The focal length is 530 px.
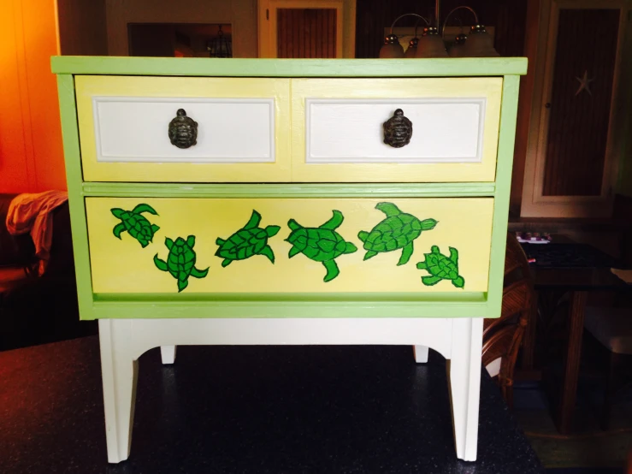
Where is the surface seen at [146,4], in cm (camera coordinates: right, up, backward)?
(-133, 182, -414)

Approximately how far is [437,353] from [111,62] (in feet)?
2.83

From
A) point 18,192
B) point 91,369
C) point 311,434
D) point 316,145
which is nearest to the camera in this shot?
point 316,145

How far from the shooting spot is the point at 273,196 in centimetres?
73

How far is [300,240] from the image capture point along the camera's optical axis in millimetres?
738

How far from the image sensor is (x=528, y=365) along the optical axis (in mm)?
2572

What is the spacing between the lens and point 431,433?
2.86ft

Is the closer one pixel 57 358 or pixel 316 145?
pixel 316 145

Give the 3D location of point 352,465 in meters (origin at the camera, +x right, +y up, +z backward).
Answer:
(0.05, -0.34, -0.79)

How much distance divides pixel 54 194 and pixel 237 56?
1.77 metres

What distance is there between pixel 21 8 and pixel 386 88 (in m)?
3.79

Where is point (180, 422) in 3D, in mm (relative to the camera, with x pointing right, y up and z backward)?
(-228, -313, -893)

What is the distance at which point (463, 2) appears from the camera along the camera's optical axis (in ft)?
13.5

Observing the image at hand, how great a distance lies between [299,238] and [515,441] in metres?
0.49

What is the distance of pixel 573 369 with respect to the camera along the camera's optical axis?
2361 millimetres

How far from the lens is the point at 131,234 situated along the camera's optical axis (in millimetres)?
733

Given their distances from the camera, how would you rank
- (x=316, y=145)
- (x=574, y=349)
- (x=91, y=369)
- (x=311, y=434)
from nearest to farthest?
(x=316, y=145), (x=311, y=434), (x=91, y=369), (x=574, y=349)

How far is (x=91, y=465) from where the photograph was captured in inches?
30.8

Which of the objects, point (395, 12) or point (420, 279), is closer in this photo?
point (420, 279)

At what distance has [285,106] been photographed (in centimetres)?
71

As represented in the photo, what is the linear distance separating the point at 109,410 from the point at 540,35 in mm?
3656

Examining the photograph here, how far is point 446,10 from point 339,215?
3940 millimetres

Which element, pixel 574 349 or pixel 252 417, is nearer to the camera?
pixel 252 417
